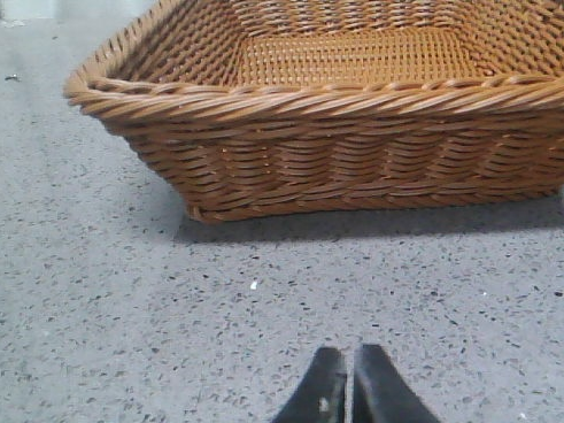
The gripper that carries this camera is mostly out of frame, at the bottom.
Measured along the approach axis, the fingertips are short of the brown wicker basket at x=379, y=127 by 0.113 m.
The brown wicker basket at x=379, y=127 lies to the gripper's right.
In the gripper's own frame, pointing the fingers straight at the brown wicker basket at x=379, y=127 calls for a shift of 0.014 m right and 0.042 m up.
